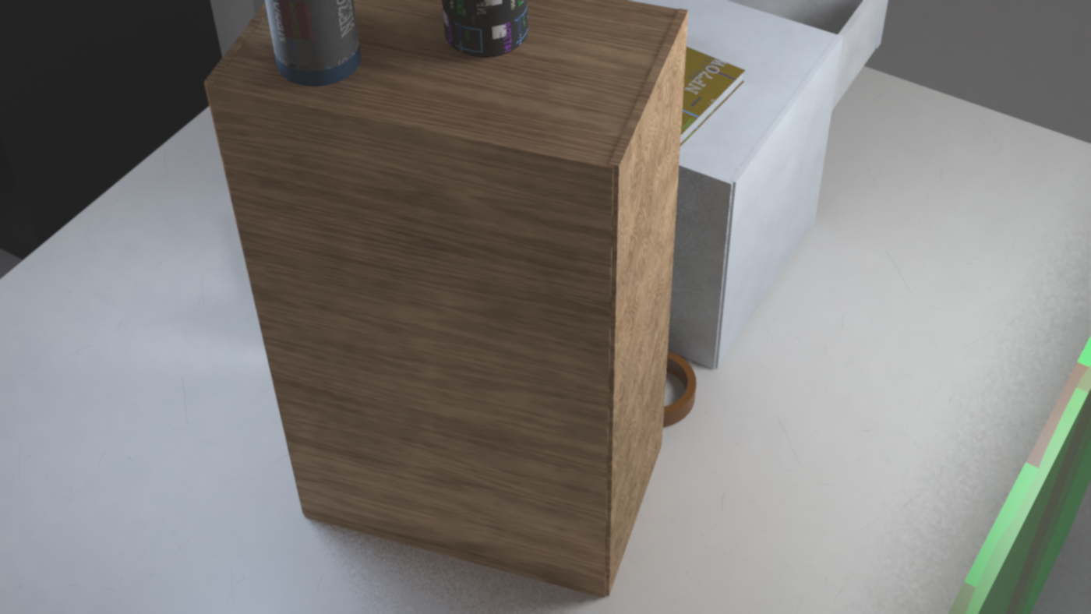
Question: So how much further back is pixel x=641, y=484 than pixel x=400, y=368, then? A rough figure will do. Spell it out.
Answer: Twenty-one centimetres

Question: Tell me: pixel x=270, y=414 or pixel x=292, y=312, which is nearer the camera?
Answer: Pixel x=292, y=312

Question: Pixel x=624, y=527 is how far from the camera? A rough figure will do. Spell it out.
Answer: One hundred fifty centimetres

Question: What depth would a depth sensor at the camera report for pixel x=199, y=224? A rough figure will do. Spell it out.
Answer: One hundred eighty-eight centimetres

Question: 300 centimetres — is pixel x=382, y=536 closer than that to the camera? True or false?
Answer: True

